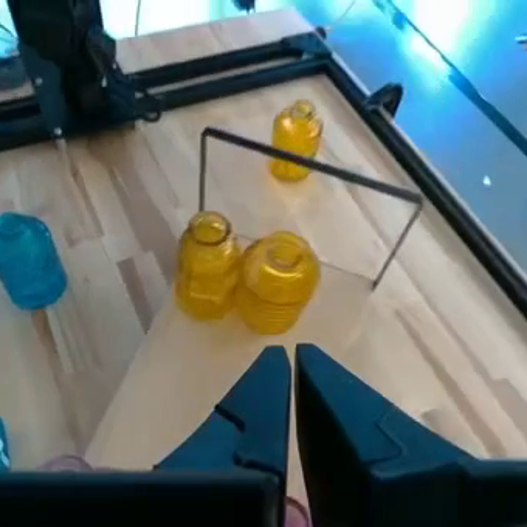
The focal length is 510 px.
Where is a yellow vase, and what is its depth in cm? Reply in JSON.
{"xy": [281, 268], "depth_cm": 42.3}
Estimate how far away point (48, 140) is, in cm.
67.4
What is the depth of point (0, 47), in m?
0.770
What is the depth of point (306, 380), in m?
0.086
